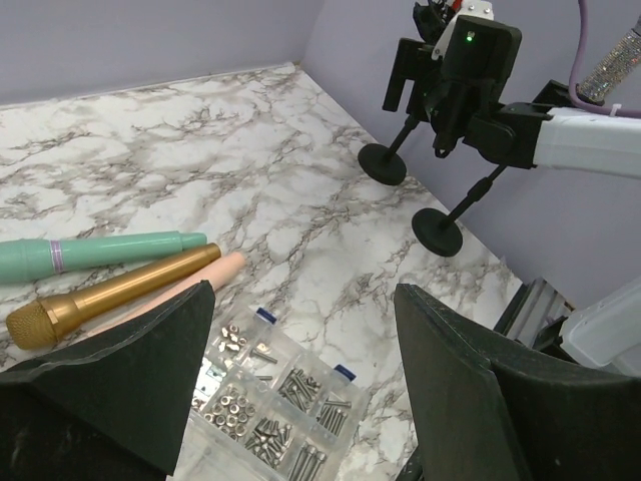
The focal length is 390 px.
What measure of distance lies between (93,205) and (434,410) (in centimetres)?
53.1

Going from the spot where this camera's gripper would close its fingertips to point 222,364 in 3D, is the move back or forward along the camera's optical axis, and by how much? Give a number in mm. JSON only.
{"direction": "forward", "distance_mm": 304}

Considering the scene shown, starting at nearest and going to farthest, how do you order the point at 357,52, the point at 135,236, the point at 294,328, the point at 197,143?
the point at 135,236 < the point at 294,328 < the point at 197,143 < the point at 357,52

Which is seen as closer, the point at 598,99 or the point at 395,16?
the point at 598,99

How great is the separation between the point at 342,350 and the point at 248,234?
214 mm

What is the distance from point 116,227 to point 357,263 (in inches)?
13.87

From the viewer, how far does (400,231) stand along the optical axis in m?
0.727

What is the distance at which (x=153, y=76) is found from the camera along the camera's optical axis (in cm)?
69.2

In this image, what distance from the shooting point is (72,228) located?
480 millimetres

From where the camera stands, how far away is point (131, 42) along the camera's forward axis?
61.5 centimetres

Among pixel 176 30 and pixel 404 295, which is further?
pixel 176 30

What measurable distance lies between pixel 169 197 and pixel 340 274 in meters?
0.276

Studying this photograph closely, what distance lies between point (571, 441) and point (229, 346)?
452 mm

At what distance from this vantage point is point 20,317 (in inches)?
14.41

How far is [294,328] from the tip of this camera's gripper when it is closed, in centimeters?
38.8

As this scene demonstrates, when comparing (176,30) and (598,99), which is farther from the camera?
(176,30)

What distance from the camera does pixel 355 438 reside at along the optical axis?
47.1 centimetres

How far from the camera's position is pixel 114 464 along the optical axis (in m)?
0.078

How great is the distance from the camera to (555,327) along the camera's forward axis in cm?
54.7

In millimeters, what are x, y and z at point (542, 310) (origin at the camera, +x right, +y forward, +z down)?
(431, 765, 127)

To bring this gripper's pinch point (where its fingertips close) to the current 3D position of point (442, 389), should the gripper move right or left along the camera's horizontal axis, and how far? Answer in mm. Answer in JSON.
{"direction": "right", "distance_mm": 36}

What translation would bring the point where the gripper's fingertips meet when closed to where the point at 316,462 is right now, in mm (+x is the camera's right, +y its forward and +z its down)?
(0, 277, 219)

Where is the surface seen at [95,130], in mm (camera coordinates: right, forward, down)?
(-340, 581, -171)

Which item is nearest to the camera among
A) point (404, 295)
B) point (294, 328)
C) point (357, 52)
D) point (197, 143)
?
point (404, 295)

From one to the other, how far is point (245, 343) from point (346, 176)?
39.8 cm

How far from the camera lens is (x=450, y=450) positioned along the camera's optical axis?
0.092 metres

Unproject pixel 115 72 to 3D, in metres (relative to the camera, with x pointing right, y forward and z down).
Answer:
(-0.339, 0.634, -0.282)
